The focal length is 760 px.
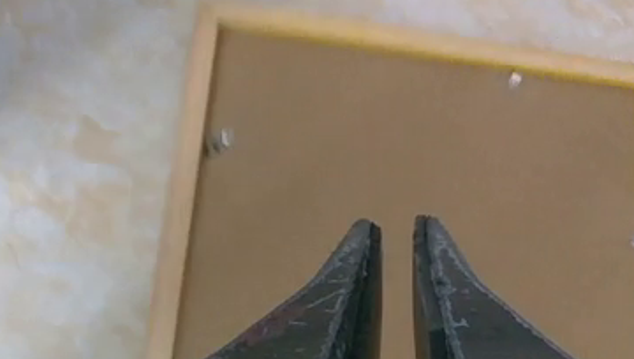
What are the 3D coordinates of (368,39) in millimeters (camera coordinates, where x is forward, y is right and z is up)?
(543, 38, 101)

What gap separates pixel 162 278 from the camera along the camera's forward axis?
48.8 cm

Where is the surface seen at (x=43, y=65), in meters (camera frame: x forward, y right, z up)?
(0.525, -0.179, 0.076)

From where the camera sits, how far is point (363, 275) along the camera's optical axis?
11.5 cm

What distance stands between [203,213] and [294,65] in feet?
0.395

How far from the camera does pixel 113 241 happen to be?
1.628ft

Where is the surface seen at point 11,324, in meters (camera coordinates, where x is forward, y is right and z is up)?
(0.480, -0.177, -0.084)

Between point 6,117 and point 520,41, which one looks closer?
point 6,117

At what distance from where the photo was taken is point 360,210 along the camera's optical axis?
1.668ft

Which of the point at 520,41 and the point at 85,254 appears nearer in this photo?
the point at 85,254

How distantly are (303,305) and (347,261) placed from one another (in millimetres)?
23

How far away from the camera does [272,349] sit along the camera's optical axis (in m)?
0.087

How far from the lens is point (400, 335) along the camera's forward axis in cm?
48.7

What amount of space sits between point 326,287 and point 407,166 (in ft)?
1.367

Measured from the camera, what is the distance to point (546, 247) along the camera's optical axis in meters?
0.510

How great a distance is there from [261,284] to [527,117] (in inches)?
8.67

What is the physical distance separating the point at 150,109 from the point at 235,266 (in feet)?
0.393

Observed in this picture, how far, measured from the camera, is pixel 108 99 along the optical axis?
52.2 centimetres

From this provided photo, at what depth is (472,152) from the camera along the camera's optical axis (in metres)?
0.525

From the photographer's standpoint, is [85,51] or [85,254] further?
[85,51]

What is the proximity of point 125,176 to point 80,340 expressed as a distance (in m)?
0.103
